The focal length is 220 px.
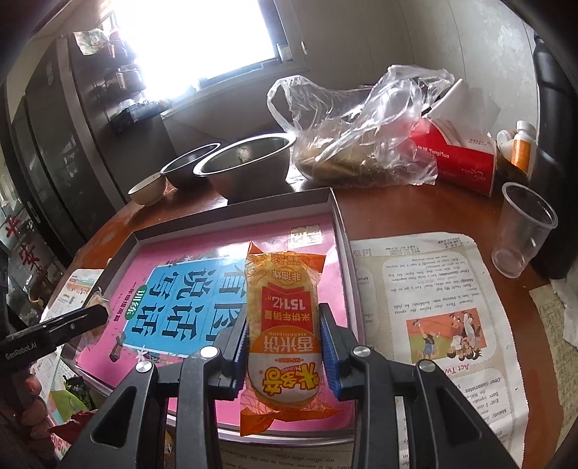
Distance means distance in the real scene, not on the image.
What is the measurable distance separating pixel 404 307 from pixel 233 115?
1.304 m

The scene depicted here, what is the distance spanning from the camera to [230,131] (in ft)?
3.735

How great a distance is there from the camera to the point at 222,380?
0.068m

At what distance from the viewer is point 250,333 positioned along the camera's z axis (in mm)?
96

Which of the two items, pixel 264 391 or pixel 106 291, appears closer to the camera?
pixel 264 391

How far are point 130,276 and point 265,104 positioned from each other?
116.4cm

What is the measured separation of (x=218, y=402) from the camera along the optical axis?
0.393ft

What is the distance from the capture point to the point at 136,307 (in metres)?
0.204

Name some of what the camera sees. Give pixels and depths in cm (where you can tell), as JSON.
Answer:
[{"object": "clear cup", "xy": [522, 227]}, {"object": "red tissue box", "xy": [459, 159], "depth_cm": 21.9}, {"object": "long orange rice cracker pack", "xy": [282, 332], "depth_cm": 9.7}]

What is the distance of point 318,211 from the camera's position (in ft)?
0.803

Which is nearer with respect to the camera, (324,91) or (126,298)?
(126,298)

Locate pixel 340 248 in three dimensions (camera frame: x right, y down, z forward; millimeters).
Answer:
(48, -4, 194)

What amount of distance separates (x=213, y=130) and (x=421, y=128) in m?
1.214

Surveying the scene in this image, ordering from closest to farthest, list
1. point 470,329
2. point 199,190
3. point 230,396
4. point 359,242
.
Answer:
point 230,396, point 470,329, point 359,242, point 199,190

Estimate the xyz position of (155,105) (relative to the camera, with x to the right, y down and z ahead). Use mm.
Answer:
(-663, -743, 791)

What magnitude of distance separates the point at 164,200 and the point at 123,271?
0.885 ft

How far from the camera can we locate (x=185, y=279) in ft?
0.719

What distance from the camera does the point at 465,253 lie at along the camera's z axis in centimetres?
16.3
